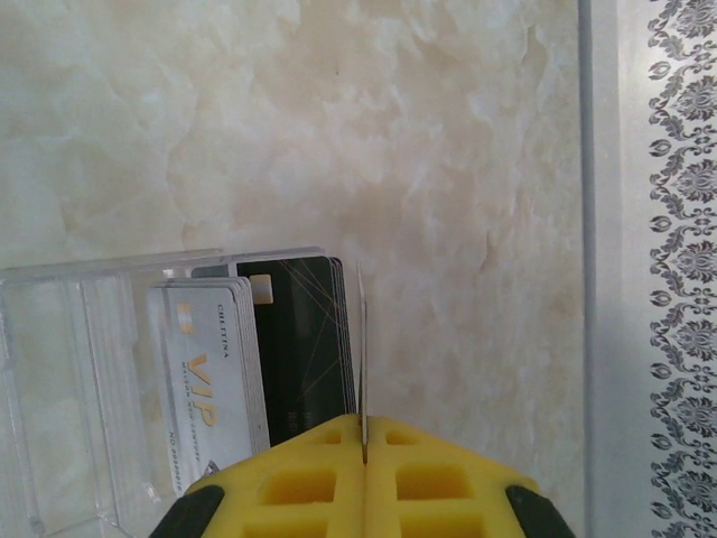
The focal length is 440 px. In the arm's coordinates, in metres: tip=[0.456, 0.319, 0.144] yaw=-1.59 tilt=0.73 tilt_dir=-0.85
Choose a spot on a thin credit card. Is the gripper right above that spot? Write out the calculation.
Thin credit card: at (360, 336)
Where the gripper would land: (256, 383)
Error right in the picture ~ 0.077 m
Error up in the picture ~ 0.004 m
Picture right, in the arm's axes = (cos(yaw), sin(yaw)) = (cos(-1.59), sin(-1.59)) = (-0.019, -1.000)
Picture up, in the arm's axes = (-sin(yaw), cos(yaw)) = (1.000, -0.019)
Move = error right * picture right + error up * picture up = 0.077 * (-0.019, -1.000) + 0.004 * (1.000, -0.019) = (0.003, -0.077) m
Target = tip + move = (0.456, 0.319) + (0.003, -0.077) = (0.459, 0.242) m
Length of the move = sqrt(0.003**2 + (-0.077)**2) = 0.077 m
Lined up (within 0.02 m)? 0.077 >= 0.02, so no
